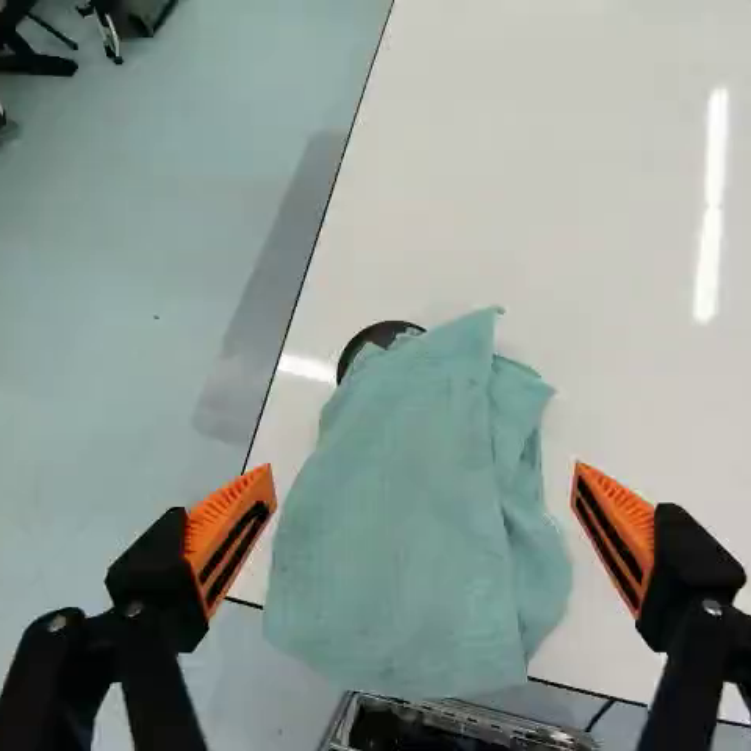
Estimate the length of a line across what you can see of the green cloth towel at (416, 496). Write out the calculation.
Physical size ≈ 22.1 cm
Opposite edges: (416, 337), (416, 697)
Size in pixels = 697 - 337 = 360 px
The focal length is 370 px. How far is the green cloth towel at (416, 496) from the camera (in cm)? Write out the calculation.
Distance = focal length * physical size / size in pixels = 370 * 22.1 / 360 = 22.7 cm
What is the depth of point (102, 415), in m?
1.139
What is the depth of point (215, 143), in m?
1.379
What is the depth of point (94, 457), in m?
1.106
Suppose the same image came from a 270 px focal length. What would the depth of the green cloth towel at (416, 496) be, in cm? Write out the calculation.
Distance = focal length * physical size / size in pixels = 270 * 22.1 / 360 = 16.6 cm
